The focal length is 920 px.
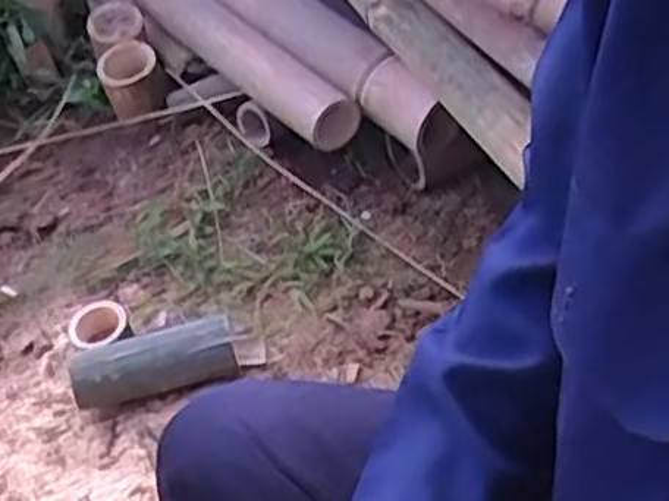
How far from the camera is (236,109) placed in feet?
3.832

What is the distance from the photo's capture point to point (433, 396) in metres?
0.422

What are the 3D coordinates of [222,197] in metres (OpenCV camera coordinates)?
(-0.138, -0.066, 1.118)

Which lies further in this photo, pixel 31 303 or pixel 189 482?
pixel 31 303

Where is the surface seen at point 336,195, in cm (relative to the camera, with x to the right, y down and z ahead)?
(0.3, -6.6, 110.3)

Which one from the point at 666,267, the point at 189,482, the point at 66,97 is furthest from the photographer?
the point at 66,97

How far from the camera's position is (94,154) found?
3.944ft

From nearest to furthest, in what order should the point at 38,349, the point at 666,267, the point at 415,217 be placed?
the point at 666,267 → the point at 38,349 → the point at 415,217

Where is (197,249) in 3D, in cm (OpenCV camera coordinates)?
(-16.0, -0.1, 106.2)

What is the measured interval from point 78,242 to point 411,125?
426 millimetres

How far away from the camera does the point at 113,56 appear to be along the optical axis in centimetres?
118.9

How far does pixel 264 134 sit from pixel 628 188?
34.05 inches

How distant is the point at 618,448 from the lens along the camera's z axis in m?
0.347

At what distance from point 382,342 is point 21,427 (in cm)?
38.2

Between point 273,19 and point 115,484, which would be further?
point 273,19

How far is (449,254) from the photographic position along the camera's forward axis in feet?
3.435

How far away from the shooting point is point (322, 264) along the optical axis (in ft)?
3.403

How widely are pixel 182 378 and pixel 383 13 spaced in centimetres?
44.5

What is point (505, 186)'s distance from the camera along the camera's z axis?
3.600 ft

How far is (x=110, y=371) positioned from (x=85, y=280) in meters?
0.192

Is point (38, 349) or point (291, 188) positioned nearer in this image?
point (38, 349)

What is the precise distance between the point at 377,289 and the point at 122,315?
279mm

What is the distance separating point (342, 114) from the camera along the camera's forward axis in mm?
1045
